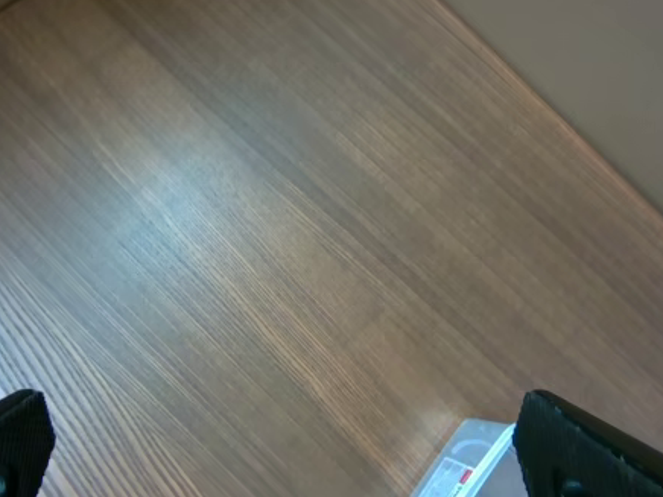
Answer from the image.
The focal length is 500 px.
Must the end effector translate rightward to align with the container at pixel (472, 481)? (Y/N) Y.
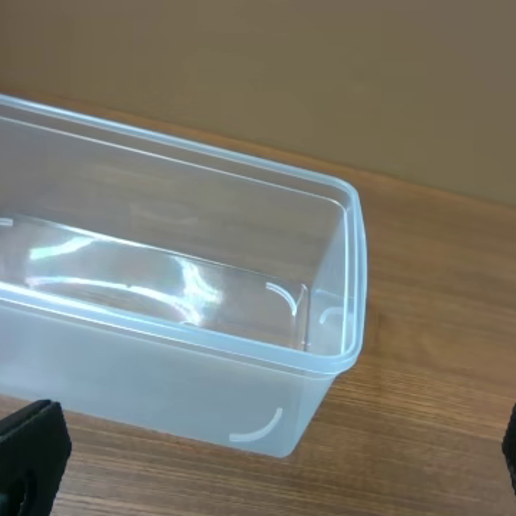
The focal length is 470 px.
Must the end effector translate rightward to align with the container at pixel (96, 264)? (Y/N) N.
